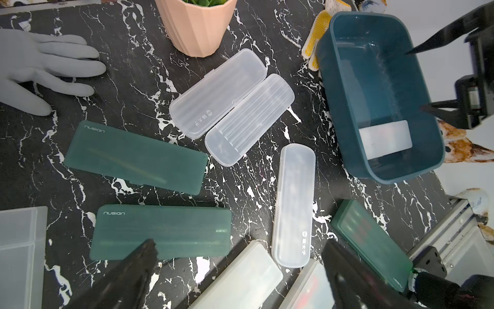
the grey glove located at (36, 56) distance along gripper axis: 0.22 meters
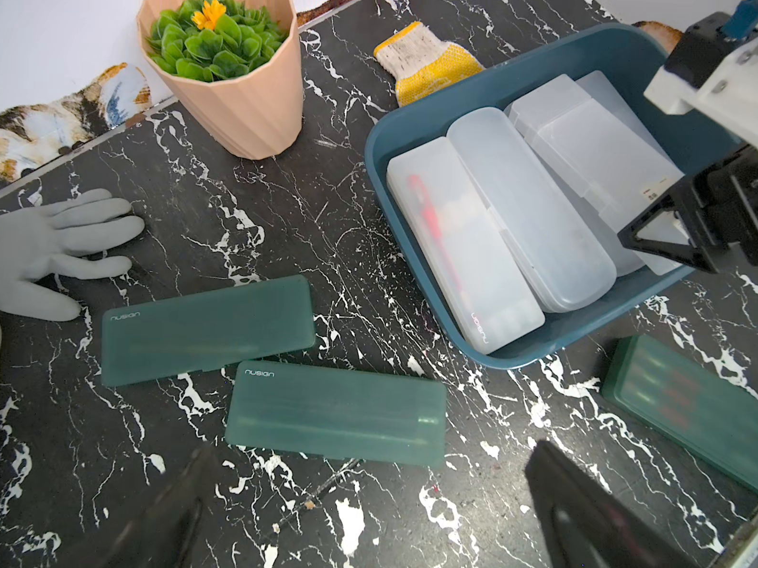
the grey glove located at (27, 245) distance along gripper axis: 0.24 meters
